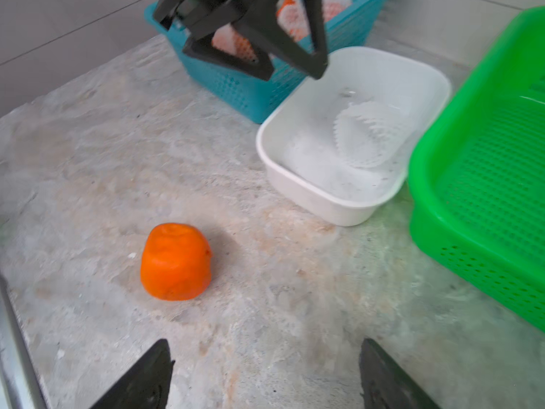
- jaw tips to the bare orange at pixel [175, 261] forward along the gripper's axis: 0.116 meters
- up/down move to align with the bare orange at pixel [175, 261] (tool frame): down by 0.050 meters
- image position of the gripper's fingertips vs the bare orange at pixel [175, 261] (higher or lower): lower
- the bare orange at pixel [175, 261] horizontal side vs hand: left
